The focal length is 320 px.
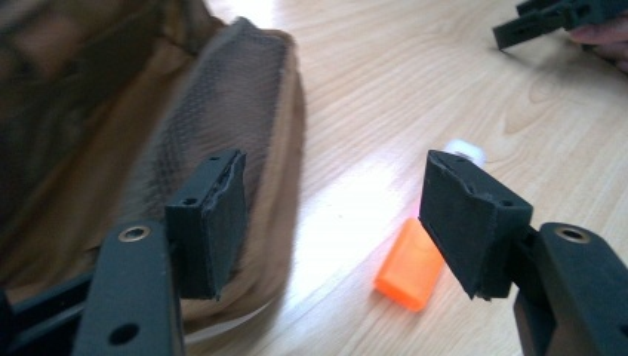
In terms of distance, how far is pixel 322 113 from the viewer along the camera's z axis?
9.61 inches

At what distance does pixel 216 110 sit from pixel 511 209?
141mm

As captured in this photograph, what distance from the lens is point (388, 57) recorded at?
304 millimetres

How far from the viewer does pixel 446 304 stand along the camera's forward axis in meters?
0.156

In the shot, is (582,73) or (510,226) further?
(582,73)

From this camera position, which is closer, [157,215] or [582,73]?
[157,215]

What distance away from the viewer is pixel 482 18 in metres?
0.375

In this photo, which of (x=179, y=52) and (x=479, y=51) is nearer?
(x=179, y=52)

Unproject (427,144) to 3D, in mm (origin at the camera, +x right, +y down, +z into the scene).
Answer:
(80, -24, 228)

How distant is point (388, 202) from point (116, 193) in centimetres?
15.6

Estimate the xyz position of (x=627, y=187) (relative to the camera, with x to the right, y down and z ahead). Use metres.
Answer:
(0.208, 0.006, 0.212)

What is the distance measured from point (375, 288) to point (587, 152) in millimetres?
199

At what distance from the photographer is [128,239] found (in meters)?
0.071

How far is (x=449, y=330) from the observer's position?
148mm

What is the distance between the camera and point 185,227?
74 millimetres

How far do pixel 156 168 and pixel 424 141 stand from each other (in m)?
0.174

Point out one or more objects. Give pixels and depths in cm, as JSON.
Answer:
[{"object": "pouch", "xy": [184, 140], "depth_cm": 15.0}, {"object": "marker", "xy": [411, 261], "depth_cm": 15.3}]

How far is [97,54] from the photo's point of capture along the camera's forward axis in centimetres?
15.7
